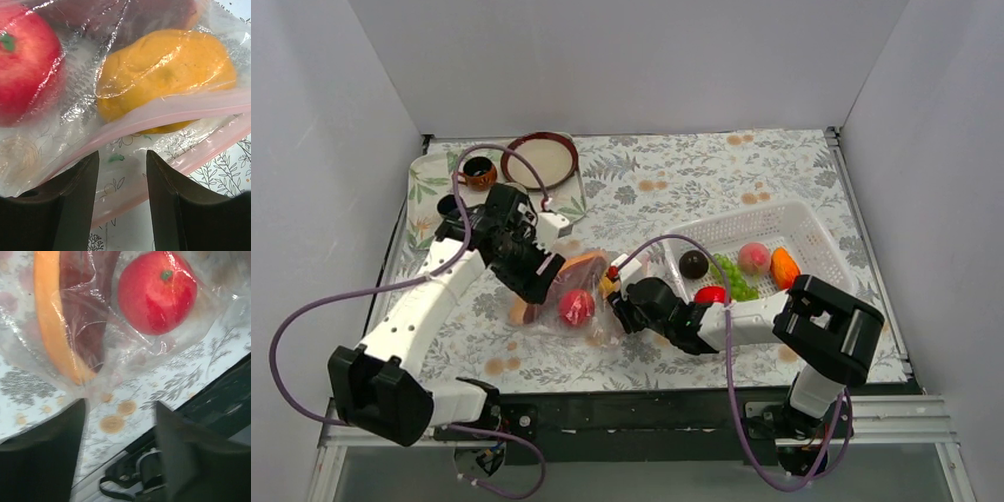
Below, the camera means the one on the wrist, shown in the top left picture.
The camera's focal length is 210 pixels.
Operator: Where along the depth axis is the orange fruit near [166, 72], counting from the camera?
A) 27.5 centimetres
B) 122.2 centimetres
C) 58.0 centimetres
D) 13.0 centimetres
Robot: D
Operator: How much deeper does pixel [139, 135] sit in the image than the pink zip strip near [193, 105]?
A) 3.7 centimetres
B) 16.9 centimetres
C) 7.9 centimetres
Robot: A
Operator: What depth would a depth sensor at the camera report for pixel [76, 88]?
A) 9.0 centimetres
B) 17.4 centimetres
Robot: B
Operator: Which is nearest the camera out of pixel [196, 92] and pixel [240, 227]?
A) pixel [240, 227]
B) pixel [196, 92]
Robot: A
Operator: How much farther from the camera is pixel [209, 15] than pixel [205, 85]?
A) 4.7 centimetres
B) 2.2 centimetres
C) 1.0 centimetres
D) 10.3 centimetres
Robot: A
